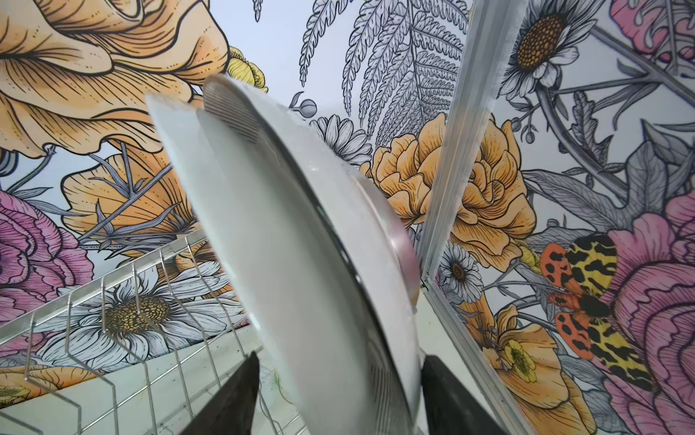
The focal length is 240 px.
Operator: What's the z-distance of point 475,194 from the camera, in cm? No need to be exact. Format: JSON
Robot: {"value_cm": 40}
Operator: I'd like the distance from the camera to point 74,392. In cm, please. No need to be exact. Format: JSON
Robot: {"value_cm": 46}
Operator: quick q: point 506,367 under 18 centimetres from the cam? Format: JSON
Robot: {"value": false}
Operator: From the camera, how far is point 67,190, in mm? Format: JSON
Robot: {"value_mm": 269}
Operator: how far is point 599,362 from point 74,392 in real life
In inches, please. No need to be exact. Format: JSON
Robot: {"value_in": 33}
